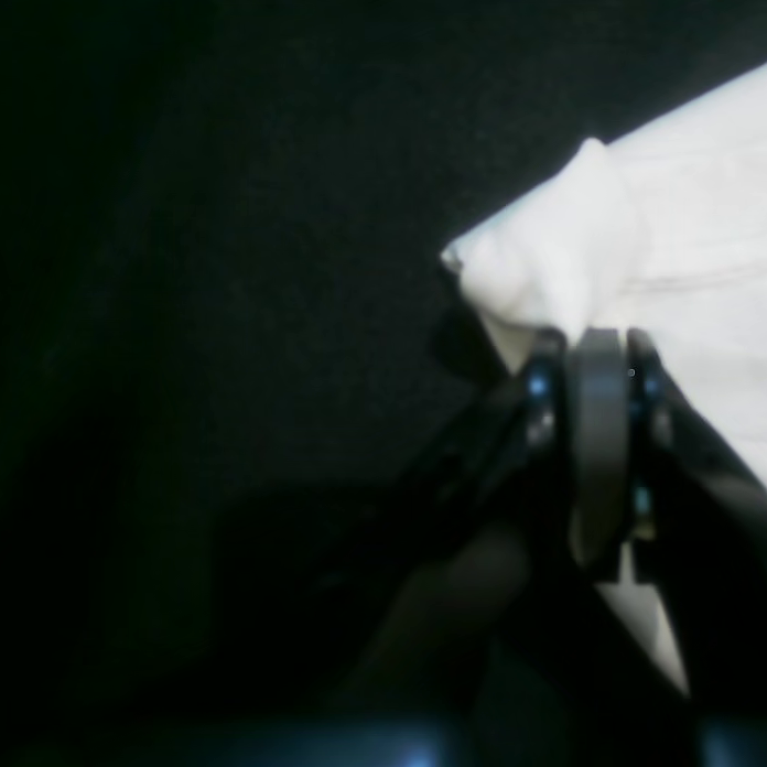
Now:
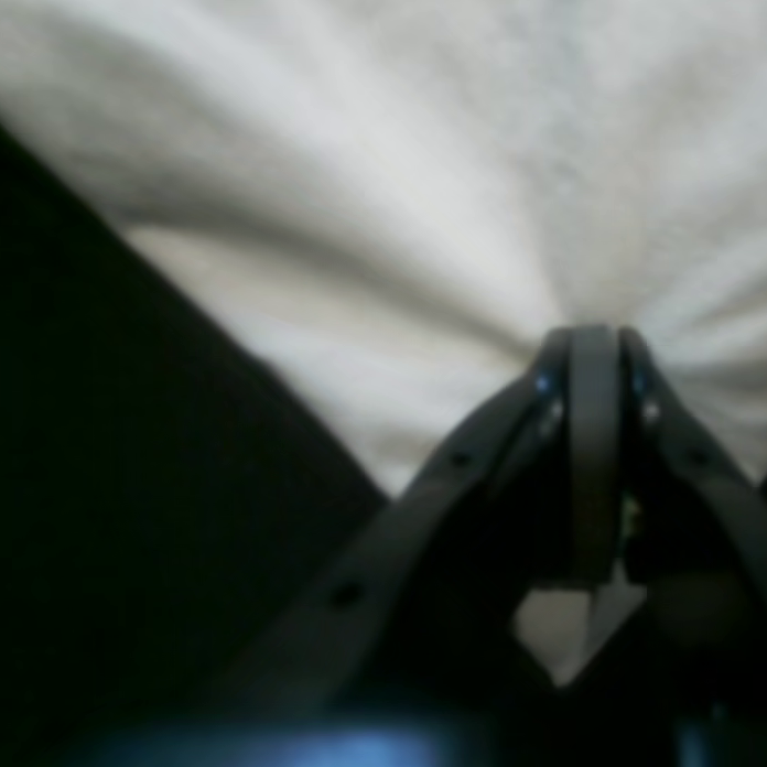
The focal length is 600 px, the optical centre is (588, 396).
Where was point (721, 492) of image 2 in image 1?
on the gripper
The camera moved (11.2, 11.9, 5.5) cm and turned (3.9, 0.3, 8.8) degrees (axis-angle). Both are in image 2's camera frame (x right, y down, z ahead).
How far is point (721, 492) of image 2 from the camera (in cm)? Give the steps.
Same point in image 1: it moves with the camera, so can't triangulate
Depth: about 7.6 cm
